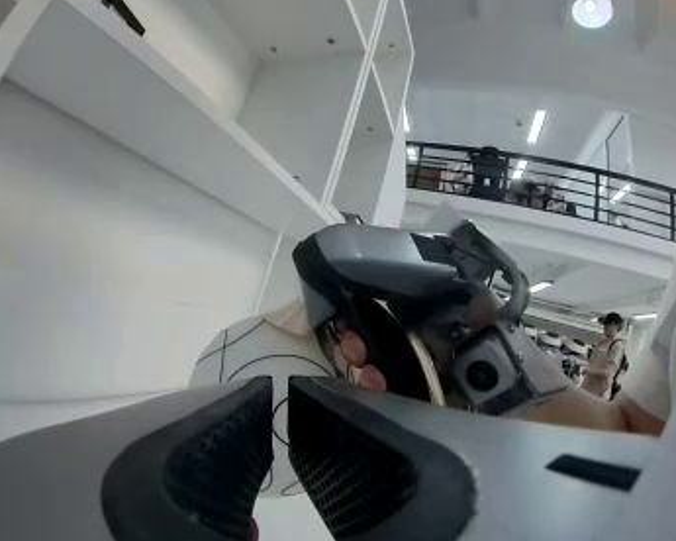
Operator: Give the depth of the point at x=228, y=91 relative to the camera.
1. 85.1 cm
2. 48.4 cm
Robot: 2.
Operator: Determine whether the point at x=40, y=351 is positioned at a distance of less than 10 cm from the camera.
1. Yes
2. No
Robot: 2.
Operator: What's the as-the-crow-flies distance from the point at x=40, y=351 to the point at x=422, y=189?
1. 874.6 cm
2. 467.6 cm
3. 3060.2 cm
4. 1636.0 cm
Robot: 2.
